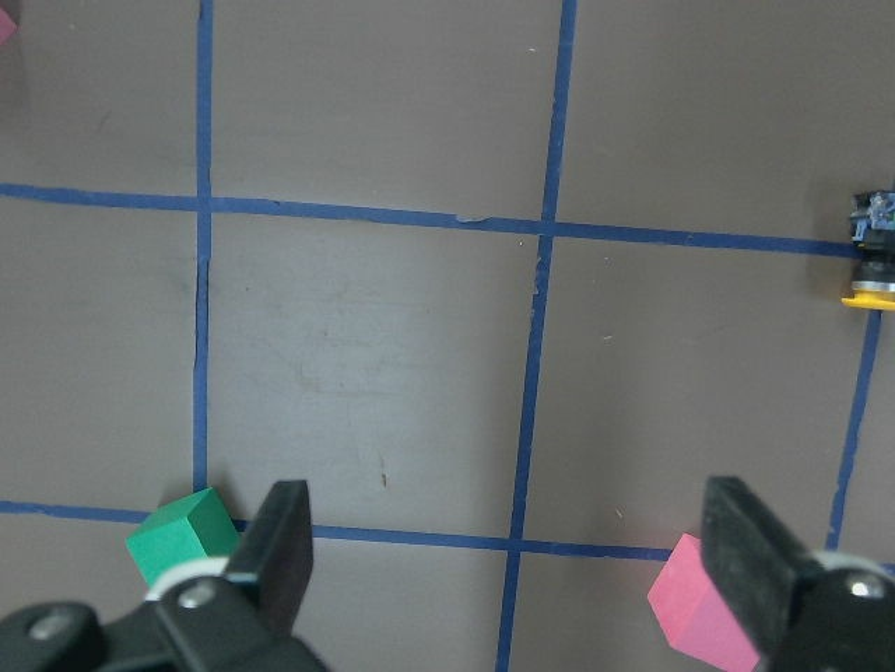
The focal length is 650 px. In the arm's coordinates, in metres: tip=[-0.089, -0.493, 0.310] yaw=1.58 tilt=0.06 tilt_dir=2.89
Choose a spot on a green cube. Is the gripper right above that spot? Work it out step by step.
Green cube: at (190, 528)
Going straight down, the gripper lands at: (478, 322)
Gap right in the image ≈ -0.197 m
Gap up in the image ≈ -0.131 m
Image right, in the arm's axes = (cos(yaw), sin(yaw)) = (cos(1.58), sin(1.58)) = (-0.009, 1.000)
Image up, in the arm's axes = (-sin(yaw), cos(yaw)) = (-1.000, -0.009)
Move = gap right * image right + gap up * image up = -0.197 * (-0.009, 1.000) + (-0.131) * (-1.000, -0.009) = (0.133, -0.196) m
New position = tip + move = (-0.089, -0.493) + (0.133, -0.196) = (0.044, -0.689) m
Length of the move = sqrt(0.133^2 + (-0.196)^2) = 0.237 m
Lined up (within 0.02 m)? 0.237 >= 0.02, so no
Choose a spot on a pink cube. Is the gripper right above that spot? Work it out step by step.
Pink cube: at (697, 622)
Going straight down, the gripper lands at: (478, 322)
Gap right in the image ≈ 0.144 m
Gap up in the image ≈ -0.198 m
Image right, in the arm's axes = (cos(yaw), sin(yaw)) = (cos(1.58), sin(1.58)) = (-0.009, 1.000)
Image up, in the arm's axes = (-sin(yaw), cos(yaw)) = (-1.000, -0.009)
Move = gap right * image right + gap up * image up = 0.144 * (-0.009, 1.000) + (-0.198) * (-1.000, -0.009) = (0.197, 0.146) m
New position = tip + move = (-0.089, -0.493) + (0.197, 0.146) = (0.108, -0.347) m
Length of the move = sqrt(0.197^2 + 0.146^2) = 0.245 m
Lined up (within 0.02 m)? 0.245 >= 0.02, so no
